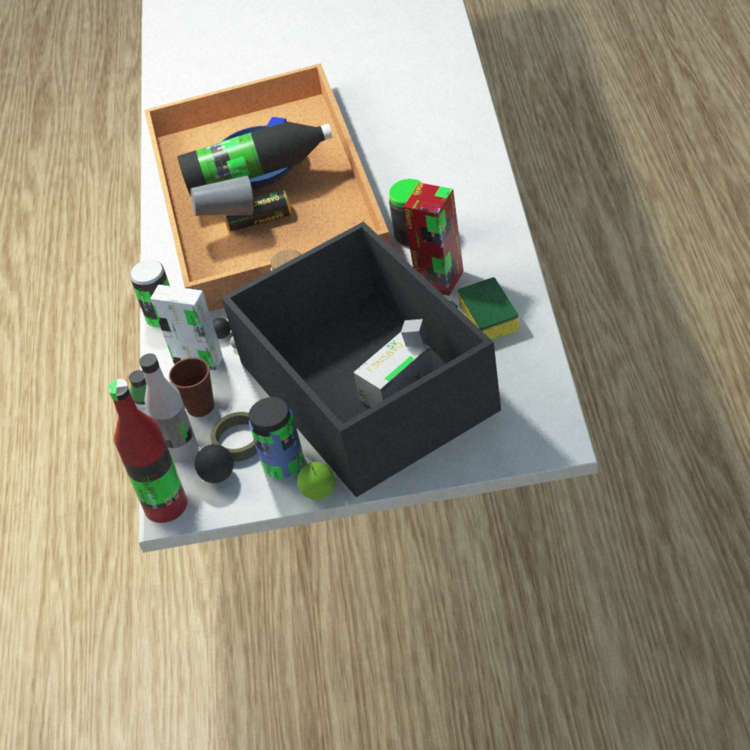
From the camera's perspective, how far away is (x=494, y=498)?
3.147 metres

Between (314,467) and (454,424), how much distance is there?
250mm

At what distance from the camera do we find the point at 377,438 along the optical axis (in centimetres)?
226.1

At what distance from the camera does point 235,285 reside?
2.649 m

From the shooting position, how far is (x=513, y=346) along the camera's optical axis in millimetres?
2507

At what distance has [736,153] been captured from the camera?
3834mm

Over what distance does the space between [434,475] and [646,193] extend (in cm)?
170.7

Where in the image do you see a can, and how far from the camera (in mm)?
[262,211], 2794 mm

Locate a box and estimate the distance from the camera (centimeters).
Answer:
(391, 370), 240.1 centimeters

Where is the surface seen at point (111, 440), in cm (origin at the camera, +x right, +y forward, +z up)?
(-64.8, 342.9, -16.1)

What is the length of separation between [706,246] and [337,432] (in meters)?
1.716

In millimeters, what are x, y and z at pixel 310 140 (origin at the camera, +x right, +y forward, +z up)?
(-129, 2810, 472)

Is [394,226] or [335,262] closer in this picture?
[335,262]

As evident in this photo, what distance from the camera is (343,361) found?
8.316ft

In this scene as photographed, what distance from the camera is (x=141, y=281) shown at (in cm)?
258.0

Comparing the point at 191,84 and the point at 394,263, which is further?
the point at 191,84

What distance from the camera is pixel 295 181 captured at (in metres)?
2.909

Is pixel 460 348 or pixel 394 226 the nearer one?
pixel 460 348

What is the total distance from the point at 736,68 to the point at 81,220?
196.1cm
